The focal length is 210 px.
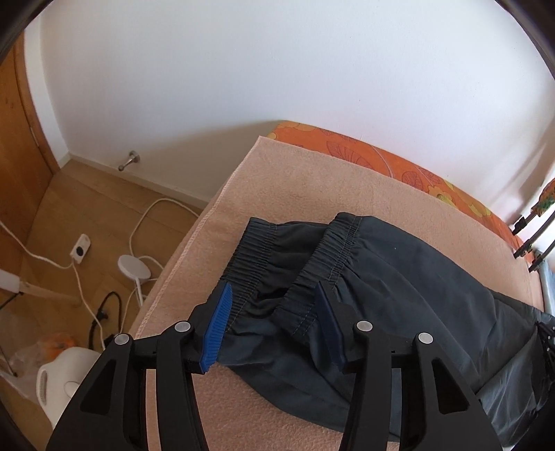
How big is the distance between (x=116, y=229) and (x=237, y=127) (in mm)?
490

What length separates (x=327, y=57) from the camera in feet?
0.716

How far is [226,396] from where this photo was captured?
0.334 feet

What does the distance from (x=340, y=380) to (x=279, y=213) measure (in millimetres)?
145

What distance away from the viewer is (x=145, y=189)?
626mm

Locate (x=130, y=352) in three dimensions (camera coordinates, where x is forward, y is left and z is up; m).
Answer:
(0.054, 0.052, -0.044)

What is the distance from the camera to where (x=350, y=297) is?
0.428 feet

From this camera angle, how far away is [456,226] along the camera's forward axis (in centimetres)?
21.0

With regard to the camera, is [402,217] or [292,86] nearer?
[402,217]

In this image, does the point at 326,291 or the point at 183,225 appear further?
the point at 183,225

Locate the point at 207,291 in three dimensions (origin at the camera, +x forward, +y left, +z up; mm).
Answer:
(145, 49, -44)

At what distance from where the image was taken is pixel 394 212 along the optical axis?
0.210 m

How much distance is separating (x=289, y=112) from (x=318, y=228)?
243mm

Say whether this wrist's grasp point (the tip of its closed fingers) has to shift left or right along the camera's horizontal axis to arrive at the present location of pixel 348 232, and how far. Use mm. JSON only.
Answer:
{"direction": "right", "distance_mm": 56}

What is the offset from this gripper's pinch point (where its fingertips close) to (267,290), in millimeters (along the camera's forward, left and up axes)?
(5, 4, -5)

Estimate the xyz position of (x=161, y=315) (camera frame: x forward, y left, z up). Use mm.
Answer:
(129, 82, -62)

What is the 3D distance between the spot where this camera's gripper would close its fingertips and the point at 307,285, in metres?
0.021

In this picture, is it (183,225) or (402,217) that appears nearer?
(402,217)

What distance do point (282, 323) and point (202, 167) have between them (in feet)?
1.506

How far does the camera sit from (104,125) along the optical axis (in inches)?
18.05

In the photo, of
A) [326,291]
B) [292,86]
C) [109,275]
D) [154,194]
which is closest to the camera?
[326,291]

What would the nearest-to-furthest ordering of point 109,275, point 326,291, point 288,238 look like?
1. point 326,291
2. point 288,238
3. point 109,275

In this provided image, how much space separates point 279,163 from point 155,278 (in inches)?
16.86

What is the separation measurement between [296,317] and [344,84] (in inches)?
11.92

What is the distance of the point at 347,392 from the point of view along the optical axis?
9.4cm

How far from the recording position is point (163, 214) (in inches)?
22.87

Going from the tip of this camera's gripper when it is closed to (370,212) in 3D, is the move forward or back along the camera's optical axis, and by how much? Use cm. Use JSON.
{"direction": "forward", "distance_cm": 7.5}
